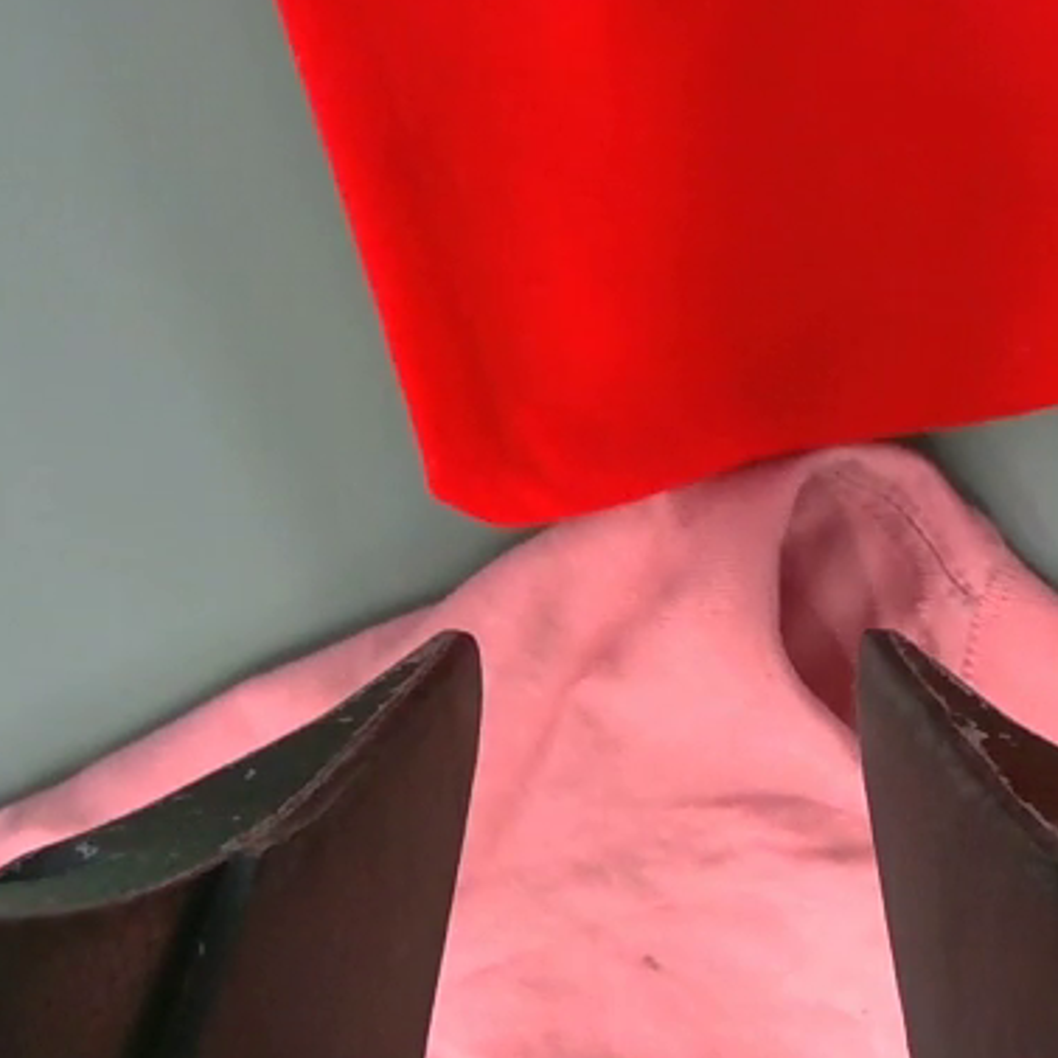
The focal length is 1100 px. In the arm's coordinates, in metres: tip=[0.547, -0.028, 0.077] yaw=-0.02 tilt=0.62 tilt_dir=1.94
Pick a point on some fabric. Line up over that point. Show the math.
Fabric: pixel (753, 141)
Going straight down, the gripper lands at: (722, 565)
Offset right in the picture ≈ 0.006 m
Offset up in the picture ≈ 0.066 m
Picture right, in the arm's axes = (cos(yaw), sin(yaw)) = (cos(-0.02), sin(-0.02)) = (1.000, -0.020)
Picture up, in the arm's axes = (-sin(yaw), cos(yaw)) = (0.020, 1.000)
Move = offset right × picture right + offset up × picture up = 0.006 × (1.000, -0.020) + 0.066 × (0.020, 1.000) = (0.007, 0.066) m
Goal = tip + move = (0.547, -0.028) + (0.007, 0.066) = (0.554, 0.038) m
Distance to move = √(0.007² + 0.066²) = 0.066 m
Lined up already (within 0.02 m)? 0.066 ≥ 0.02, so no
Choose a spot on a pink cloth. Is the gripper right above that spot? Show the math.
Pink cloth: pixel (666, 997)
Going straight down, the gripper lands at: (722, 565)
Offset right in the picture ≈ -0.015 m
Offset up in the picture ≈ -0.106 m
Picture right, in the arm's axes = (cos(yaw), sin(yaw)) = (cos(-0.02), sin(-0.02)) = (1.000, -0.020)
Picture up, in the arm's axes = (-sin(yaw), cos(yaw)) = (0.020, 1.000)
Move = offset right × picture right + offset up × picture up = -0.015 × (1.000, -0.020) + (-0.106) × (0.020, 1.000) = (-0.017, -0.106) m
Goal = tip + move = (0.547, -0.028) + (-0.017, -0.106) = (0.530, -0.134) m
Distance to move = √((-0.017)² + (-0.106)²) = 0.107 m
Lined up (within 0.02 m)? 0.107 ≥ 0.02, so no
